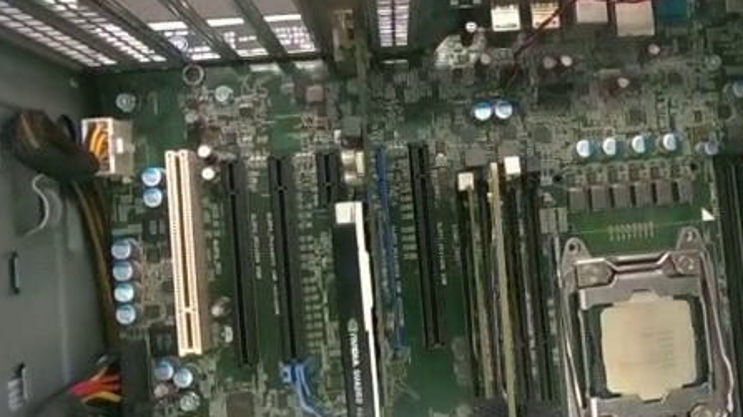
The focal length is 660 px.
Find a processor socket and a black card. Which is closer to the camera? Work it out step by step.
Processor socket: pixel (649, 343), depth ≈ 29.8 cm
Black card: pixel (354, 336), depth ≈ 22.4 cm
Comparison: 22.4 < 29.8
Closer: black card
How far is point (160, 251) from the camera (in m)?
0.283
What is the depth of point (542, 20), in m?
0.294
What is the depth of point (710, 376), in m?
0.303
